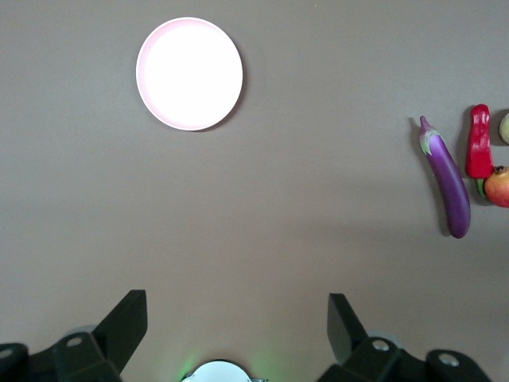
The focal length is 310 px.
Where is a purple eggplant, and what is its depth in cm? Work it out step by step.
Pixel: (453, 190)
Opposite edges: (428, 123), (466, 234)
Size in pixels = √((466 - 428)² + (234 - 123)²) = 117 px
Real size ≈ 22.8 cm
Depth = focal length · real size / size in pixels = 310 · 22.8 / 117 = 60.4 cm
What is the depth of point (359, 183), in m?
0.612
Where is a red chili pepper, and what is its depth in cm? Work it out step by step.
Pixel: (479, 159)
Opposite edges: (479, 104), (479, 178)
Size in pixels = 178 - 104 = 74 px
Real size ≈ 13.6 cm
Depth = focal length · real size / size in pixels = 310 · 13.6 / 74 = 57.0 cm
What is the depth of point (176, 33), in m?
0.568
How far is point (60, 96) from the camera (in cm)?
60.8
